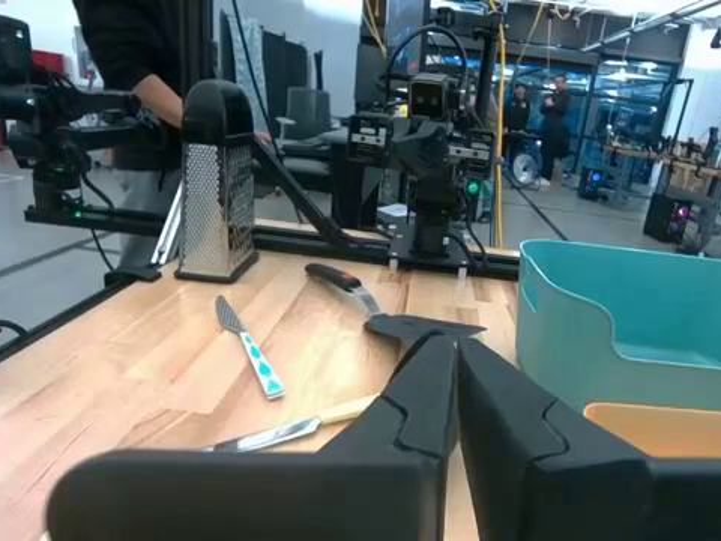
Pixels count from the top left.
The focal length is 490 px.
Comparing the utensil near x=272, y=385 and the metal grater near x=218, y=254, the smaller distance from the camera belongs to the utensil.
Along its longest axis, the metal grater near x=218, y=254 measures 244 mm.
